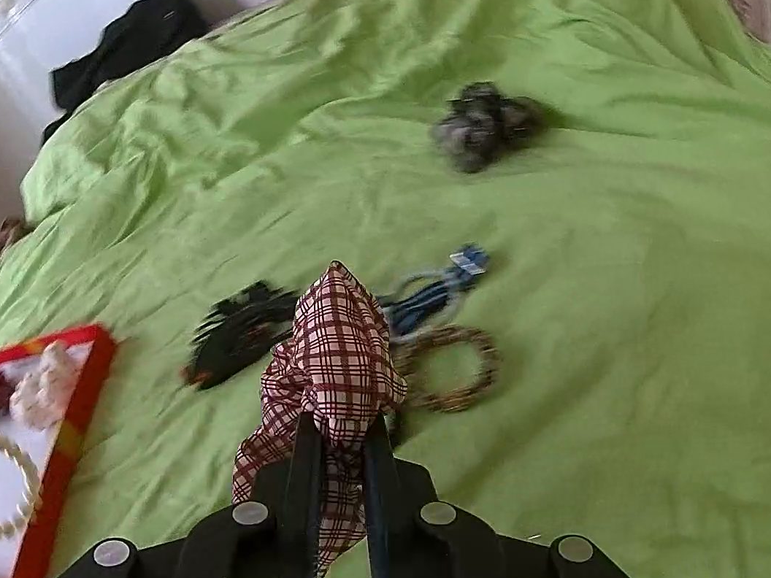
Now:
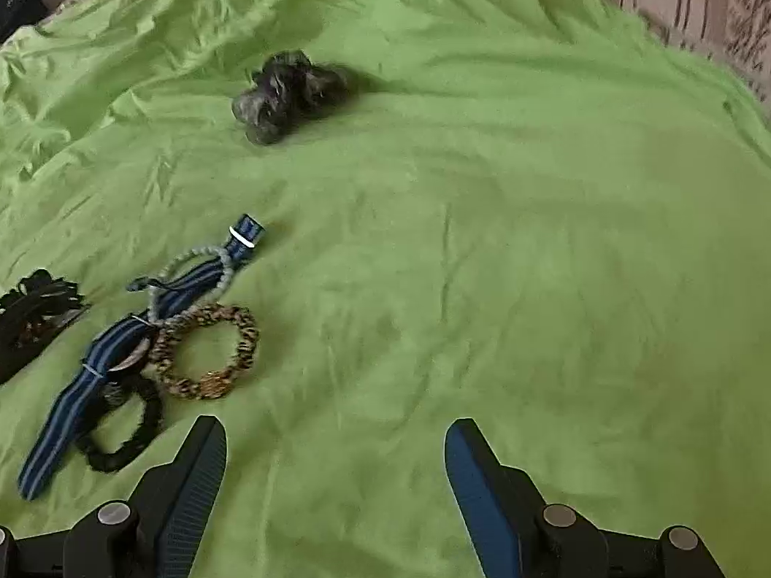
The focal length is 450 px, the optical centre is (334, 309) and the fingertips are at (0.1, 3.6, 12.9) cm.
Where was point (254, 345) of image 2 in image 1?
[495, 367]
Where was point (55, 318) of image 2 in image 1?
[271, 327]
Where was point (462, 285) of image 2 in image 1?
[662, 321]
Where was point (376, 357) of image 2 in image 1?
[597, 382]
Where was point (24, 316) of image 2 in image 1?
[246, 324]
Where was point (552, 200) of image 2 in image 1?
[729, 244]
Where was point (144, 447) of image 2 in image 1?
[390, 453]
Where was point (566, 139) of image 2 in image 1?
[735, 184]
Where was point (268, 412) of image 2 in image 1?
[507, 427]
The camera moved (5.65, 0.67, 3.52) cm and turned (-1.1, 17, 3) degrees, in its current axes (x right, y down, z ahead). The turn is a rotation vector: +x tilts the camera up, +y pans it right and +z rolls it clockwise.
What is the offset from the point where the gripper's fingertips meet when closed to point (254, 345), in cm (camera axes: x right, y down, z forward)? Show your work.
Same point in image 1: (495, 367)
Lens distortion: too large to triangulate
Depth by eye ≈ 22.4 cm
Right of the camera = (x - centre x) * depth / focal length = (254 - 334) * 22.4 / 450 = -4.0 cm
Down from the camera = (y - centre y) * depth / focal length = (345 - 309) * 22.4 / 450 = 1.8 cm
From the fingertips = (right, down, depth) - fingertips = (-4.0, 1.8, 22.4) - (0.1, 3.6, 12.9) = (-4.1, -1.8, 9.5) cm
Between the fingers? no
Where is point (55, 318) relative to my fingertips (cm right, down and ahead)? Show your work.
Same point in image 1: (271, 327)
Lens distortion: too large to triangulate
Depth by eye ≈ 26.4 cm
Right of the camera ≈ -19.0 cm
Down from the camera ≈ 0.6 cm
From the fingertips = (right, down, depth) - fingertips = (-19.0, 0.6, 26.4) - (0.1, 3.6, 12.9) = (-19.1, -3.0, 13.5) cm
Between the fingers? no
